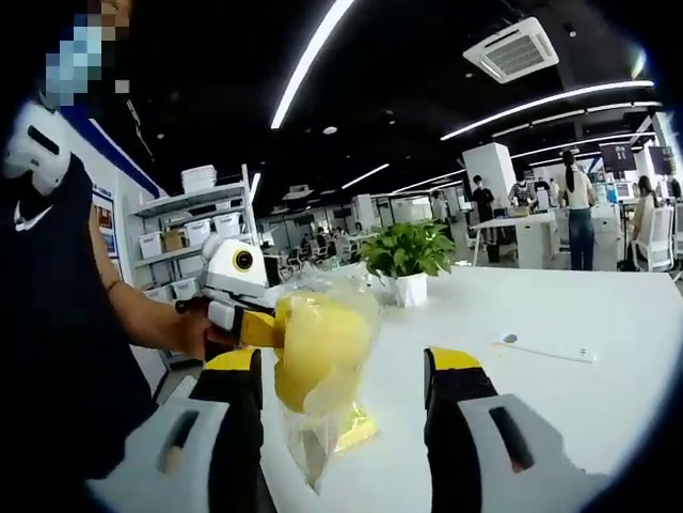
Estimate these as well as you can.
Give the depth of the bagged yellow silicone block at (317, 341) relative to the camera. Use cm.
11.3 cm.
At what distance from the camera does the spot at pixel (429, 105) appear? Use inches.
109.1 in.
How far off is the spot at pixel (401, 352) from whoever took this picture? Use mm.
535 mm.
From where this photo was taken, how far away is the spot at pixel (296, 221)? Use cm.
580.4 cm.
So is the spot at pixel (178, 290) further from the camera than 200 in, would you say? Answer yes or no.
No.
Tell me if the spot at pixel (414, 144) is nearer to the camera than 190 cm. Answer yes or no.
No.
